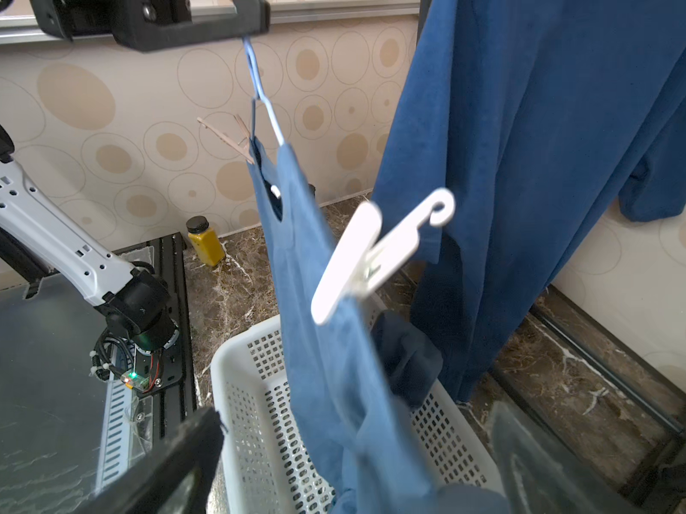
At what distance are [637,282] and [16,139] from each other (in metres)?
1.147

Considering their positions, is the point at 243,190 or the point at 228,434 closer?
the point at 228,434

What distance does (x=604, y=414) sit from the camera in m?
0.432

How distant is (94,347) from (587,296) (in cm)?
95.7

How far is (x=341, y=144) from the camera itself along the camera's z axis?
829 mm

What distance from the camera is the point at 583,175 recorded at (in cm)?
31.4

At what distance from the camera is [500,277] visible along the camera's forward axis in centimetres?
40.6

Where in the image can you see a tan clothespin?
(225, 137)

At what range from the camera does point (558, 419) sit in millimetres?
431

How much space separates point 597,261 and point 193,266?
2.830ft

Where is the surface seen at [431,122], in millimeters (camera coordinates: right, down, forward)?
(66, -92, 208)

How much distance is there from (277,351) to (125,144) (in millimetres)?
521

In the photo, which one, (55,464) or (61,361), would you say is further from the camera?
(61,361)

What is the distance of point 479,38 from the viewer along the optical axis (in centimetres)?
19.3

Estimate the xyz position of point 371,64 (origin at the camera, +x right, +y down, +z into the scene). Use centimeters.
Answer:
(7.6, -46.0, 72.9)

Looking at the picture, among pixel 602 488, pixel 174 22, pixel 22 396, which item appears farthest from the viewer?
pixel 22 396

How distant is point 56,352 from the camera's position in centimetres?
55.1

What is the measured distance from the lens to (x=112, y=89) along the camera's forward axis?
1.832 feet
